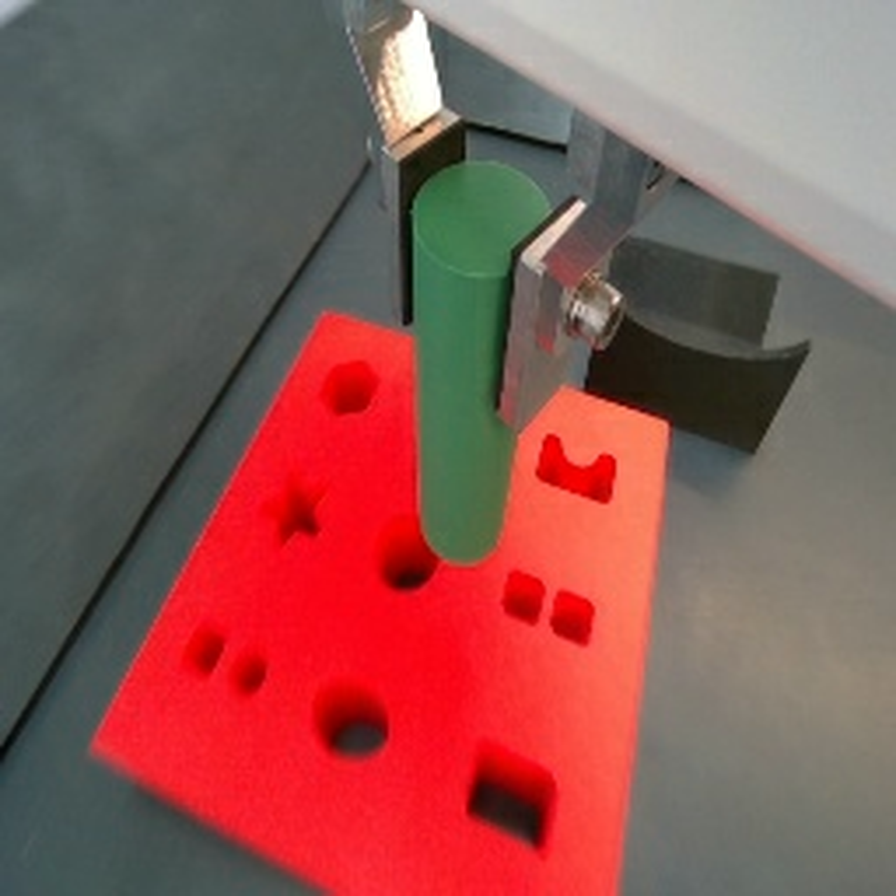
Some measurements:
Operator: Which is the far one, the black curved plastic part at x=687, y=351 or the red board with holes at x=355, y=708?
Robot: the black curved plastic part
